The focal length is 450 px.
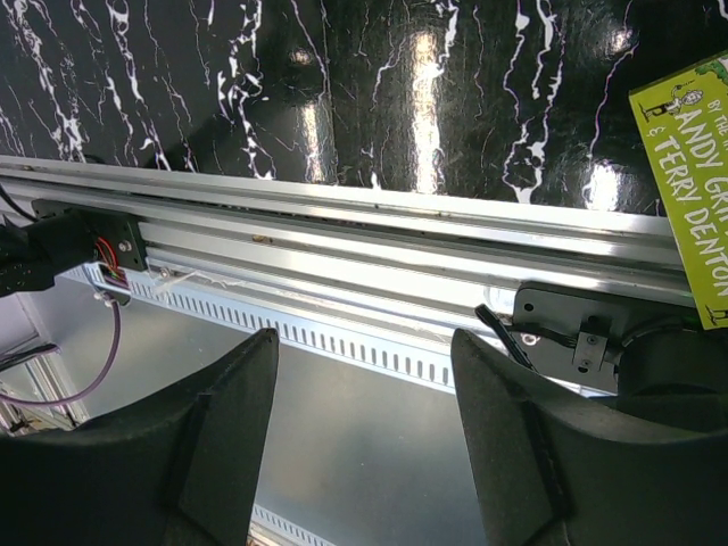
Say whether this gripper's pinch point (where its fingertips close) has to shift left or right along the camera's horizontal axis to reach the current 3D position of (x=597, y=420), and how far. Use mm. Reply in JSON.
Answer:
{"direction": "right", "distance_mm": 38}

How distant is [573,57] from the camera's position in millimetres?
235

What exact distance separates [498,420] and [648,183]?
21.3 cm

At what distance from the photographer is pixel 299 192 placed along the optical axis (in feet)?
1.199

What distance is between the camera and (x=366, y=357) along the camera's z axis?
41.1cm

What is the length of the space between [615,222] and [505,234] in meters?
0.067

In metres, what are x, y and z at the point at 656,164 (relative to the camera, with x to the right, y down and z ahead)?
(0.143, -0.056, 0.218)

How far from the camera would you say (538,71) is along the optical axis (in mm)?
246

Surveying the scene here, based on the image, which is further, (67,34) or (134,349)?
(134,349)

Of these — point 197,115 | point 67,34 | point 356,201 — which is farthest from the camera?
point 67,34

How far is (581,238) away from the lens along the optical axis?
11.01 inches

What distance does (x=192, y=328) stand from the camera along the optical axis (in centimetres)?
53.1

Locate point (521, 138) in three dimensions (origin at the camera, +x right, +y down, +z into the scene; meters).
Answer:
(0.092, -0.084, 0.266)

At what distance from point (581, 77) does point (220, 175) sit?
0.296 m

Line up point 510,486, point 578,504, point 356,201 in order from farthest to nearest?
point 356,201 → point 510,486 → point 578,504

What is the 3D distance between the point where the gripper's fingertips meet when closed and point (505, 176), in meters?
0.178

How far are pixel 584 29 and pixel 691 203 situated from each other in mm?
104

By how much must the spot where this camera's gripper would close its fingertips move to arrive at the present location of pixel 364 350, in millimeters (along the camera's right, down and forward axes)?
(-2, 47, 259)

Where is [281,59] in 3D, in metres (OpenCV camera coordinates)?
(-0.063, -0.157, 0.318)

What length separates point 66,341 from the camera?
0.745 m

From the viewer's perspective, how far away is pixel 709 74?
0.642 ft

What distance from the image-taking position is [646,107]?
21.0 cm

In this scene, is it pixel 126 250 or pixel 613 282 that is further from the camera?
pixel 126 250

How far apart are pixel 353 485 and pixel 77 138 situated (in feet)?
1.618

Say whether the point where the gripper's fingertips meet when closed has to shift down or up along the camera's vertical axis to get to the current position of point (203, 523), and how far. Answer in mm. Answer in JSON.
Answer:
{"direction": "down", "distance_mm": 26}

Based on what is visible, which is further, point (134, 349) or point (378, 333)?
point (134, 349)

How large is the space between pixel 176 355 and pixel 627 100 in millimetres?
554
